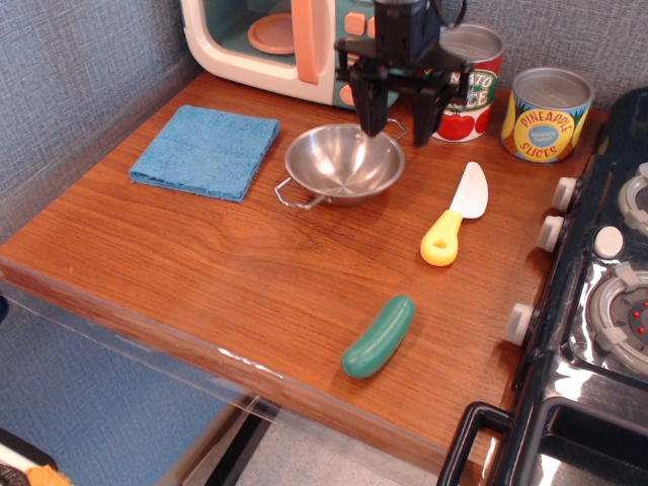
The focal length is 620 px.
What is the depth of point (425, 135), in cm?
43.8
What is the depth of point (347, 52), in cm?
43.7
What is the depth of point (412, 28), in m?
0.396
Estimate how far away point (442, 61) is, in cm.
41.0
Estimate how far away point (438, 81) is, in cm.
41.5
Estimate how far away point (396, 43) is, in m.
0.407
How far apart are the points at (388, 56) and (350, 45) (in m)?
0.037
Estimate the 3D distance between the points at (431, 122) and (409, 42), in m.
0.058
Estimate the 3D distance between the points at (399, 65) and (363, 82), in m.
0.032
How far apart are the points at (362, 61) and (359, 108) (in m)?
0.034
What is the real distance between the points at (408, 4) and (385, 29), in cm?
2.8
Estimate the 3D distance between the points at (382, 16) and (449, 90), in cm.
6.6
